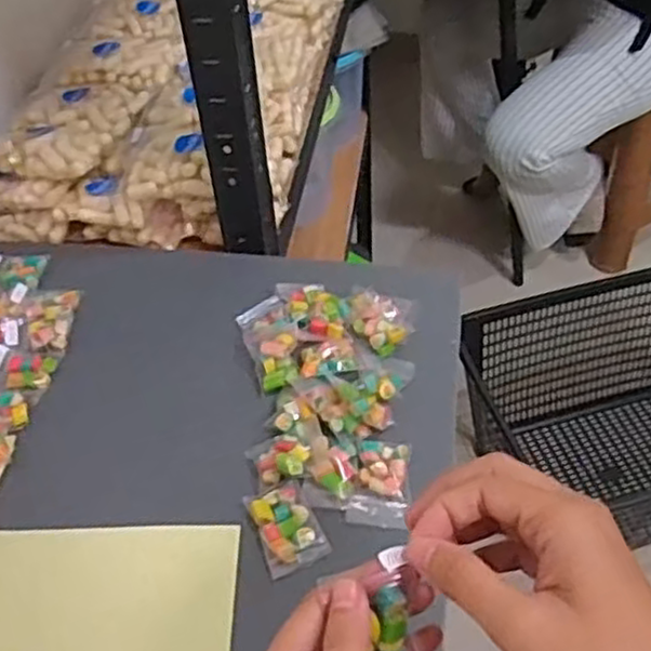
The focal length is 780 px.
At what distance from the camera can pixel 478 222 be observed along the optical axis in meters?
2.24

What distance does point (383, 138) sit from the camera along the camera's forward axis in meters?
2.23

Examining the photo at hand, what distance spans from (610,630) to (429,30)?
77.63 inches

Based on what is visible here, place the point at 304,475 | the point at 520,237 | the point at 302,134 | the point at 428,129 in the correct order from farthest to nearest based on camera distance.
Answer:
the point at 428,129, the point at 520,237, the point at 302,134, the point at 304,475

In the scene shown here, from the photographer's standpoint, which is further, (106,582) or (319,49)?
(319,49)

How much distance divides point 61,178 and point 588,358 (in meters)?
1.26

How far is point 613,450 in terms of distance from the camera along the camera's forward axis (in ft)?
5.31

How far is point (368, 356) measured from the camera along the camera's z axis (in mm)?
556

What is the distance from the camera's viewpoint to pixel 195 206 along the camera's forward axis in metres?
0.69

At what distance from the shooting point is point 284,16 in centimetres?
88.0

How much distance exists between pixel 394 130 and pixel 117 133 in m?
1.58

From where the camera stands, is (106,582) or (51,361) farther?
(51,361)

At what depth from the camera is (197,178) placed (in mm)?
664

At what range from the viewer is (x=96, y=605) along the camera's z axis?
1.441 ft

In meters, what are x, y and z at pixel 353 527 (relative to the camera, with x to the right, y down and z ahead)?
(0.017, 0.121, 0.466)

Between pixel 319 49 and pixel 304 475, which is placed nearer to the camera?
pixel 304 475

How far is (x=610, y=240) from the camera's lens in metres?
1.98

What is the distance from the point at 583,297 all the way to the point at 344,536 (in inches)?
49.44

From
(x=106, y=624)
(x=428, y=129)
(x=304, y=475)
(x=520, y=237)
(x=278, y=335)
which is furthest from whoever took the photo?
(x=428, y=129)

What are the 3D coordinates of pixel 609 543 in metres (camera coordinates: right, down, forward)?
(0.098, 0.075, 0.266)

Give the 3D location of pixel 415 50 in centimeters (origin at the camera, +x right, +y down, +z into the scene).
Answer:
(24.0, -73.2, 205.9)

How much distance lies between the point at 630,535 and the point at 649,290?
0.49 meters

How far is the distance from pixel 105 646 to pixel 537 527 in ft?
0.89
